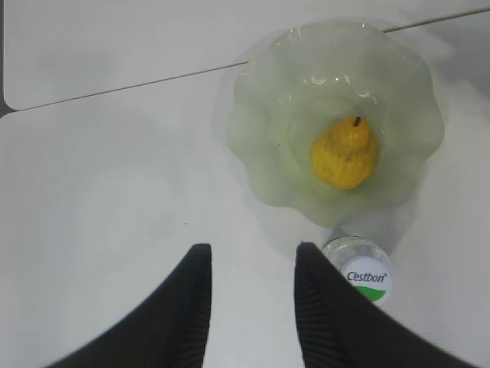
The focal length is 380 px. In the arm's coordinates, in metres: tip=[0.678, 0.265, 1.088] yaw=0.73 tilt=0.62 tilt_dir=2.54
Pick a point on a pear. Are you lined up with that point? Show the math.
Pear: at (344, 153)
Where the gripper would land, going straight down: (295, 264)
Gap right in the picture: about 0.054 m
Gap up in the picture: about 0.105 m
Picture right, in the arm's axes = (cos(yaw), sin(yaw)) = (cos(0.73), sin(0.73)) = (0.745, 0.667)
Picture up, in the arm's axes = (-sin(yaw), cos(yaw)) = (-0.667, 0.745)
Move = gap right * picture right + gap up * picture up = 0.054 * (0.745, 0.667) + 0.105 * (-0.667, 0.745) = (-0.030, 0.114) m
Goal = tip + move = (0.678, 0.265) + (-0.030, 0.114) = (0.648, 0.379) m
Length of the move = sqrt((-0.030)^2 + 0.114^2) = 0.118 m
Lined up (within 0.02 m)? 0.118 >= 0.02, so no
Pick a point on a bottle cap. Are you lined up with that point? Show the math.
Bottle cap: at (366, 277)
Where the gripper would land, going straight down: (295, 264)
Gap right in the picture: about 0.052 m
Gap up in the picture: about -0.006 m
Picture right, in the arm's axes = (cos(yaw), sin(yaw)) = (cos(0.73), sin(0.73)) = (0.745, 0.667)
Picture up, in the arm's axes = (-sin(yaw), cos(yaw)) = (-0.667, 0.745)
Move = gap right * picture right + gap up * picture up = 0.052 * (0.745, 0.667) + (-0.006) * (-0.667, 0.745) = (0.043, 0.030) m
Goal = tip + move = (0.678, 0.265) + (0.043, 0.030) = (0.721, 0.295) m
Length of the move = sqrt(0.043^2 + 0.030^2) = 0.052 m
Lined up (within 0.02 m)? 0.052 >= 0.02, so no
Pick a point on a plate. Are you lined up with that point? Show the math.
Plate: at (260, 138)
Where the gripper would land, going straight down: (295, 264)
Gap right in the picture: about -0.035 m
Gap up in the picture: about 0.140 m
Picture right, in the arm's axes = (cos(yaw), sin(yaw)) = (cos(0.73), sin(0.73)) = (0.745, 0.667)
Picture up, in the arm's axes = (-sin(yaw), cos(yaw)) = (-0.667, 0.745)
Move = gap right * picture right + gap up * picture up = -0.035 * (0.745, 0.667) + 0.140 * (-0.667, 0.745) = (-0.119, 0.081) m
Goal = tip + move = (0.678, 0.265) + (-0.119, 0.081) = (0.559, 0.346) m
Length of the move = sqrt((-0.119)^2 + 0.081^2) = 0.144 m
Lined up (within 0.02 m)? 0.144 >= 0.02, so no
